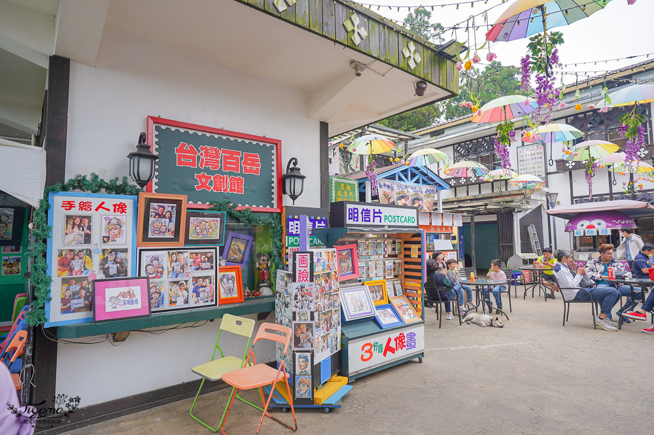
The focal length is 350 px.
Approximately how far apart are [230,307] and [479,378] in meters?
3.24

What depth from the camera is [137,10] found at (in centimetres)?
339

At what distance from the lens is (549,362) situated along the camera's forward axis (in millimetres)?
4922

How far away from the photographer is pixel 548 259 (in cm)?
1079

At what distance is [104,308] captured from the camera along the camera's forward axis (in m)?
3.30

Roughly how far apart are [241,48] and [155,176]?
179 cm

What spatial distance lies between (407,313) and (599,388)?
2.33 metres

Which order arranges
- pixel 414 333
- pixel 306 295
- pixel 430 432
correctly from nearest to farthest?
pixel 430 432 < pixel 306 295 < pixel 414 333

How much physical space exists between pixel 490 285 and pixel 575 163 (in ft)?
27.2

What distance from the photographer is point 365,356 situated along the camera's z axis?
4383mm

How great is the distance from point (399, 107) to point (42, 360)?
5.49 m

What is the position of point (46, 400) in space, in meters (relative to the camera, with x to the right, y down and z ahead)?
(-2.58, 1.68, 3.18)

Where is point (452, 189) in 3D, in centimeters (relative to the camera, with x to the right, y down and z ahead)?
(603, -135, 1658)

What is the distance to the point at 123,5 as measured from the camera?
3.32m

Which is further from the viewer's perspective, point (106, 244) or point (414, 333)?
point (414, 333)

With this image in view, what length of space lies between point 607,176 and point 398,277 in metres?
11.5

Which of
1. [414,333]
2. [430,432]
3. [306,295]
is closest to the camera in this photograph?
[430,432]

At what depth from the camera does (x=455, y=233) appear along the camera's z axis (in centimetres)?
1369

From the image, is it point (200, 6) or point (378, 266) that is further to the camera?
point (378, 266)

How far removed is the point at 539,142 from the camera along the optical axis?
497 inches

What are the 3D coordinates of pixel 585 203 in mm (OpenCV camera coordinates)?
(8442, -448, 11289)

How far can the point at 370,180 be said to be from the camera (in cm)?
956
